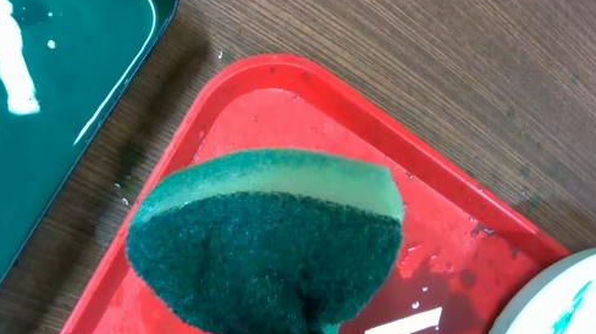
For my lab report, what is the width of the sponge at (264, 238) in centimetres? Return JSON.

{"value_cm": 4.8}

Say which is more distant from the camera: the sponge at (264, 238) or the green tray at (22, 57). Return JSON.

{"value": "green tray"}

